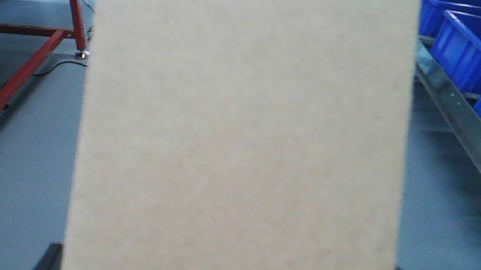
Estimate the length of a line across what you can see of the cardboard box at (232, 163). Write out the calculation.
Actual size ≈ 5.5 cm
Opposite edges: (78, 148), (404, 180)
Size in the image = √((404 − 78)² + (180 − 148)²) = 328 px
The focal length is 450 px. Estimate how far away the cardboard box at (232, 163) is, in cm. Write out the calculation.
Distance from the camera = focal length × actual size / size in the image = 450 × 5.5 / 328 = 7.5 cm
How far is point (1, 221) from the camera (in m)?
1.272
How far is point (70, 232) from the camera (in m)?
0.075
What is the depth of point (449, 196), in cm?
151.1
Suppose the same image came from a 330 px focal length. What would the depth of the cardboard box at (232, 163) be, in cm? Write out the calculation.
Distance from the camera = focal length × actual size / size in the image = 330 × 5.5 / 328 = 5.5 cm
